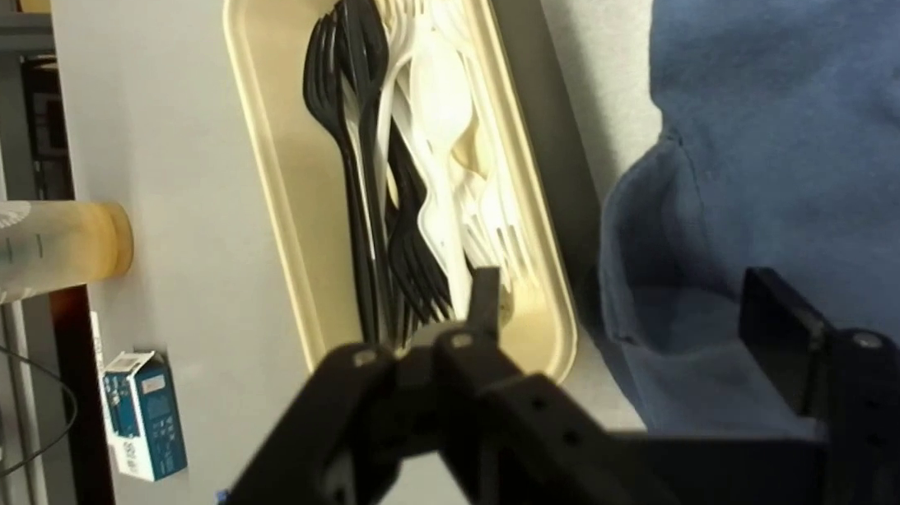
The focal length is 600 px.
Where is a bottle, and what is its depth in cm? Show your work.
Location: (59, 247)
Opposite edges: (55, 201), (55, 291)
Size in pixels = 291 - 201 = 90 px
Actual size ≈ 7.0 cm
Distance = focal length * actual size / size in pixels = 600 * 7.0 / 90 = 46.7 cm
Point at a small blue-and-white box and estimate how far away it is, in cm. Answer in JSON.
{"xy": [145, 416], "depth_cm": 46.4}
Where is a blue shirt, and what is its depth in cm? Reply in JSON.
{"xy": [799, 127], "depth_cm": 17.8}
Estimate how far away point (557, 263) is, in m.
0.224
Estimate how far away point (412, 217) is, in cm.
28.4
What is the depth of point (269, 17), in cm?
30.6
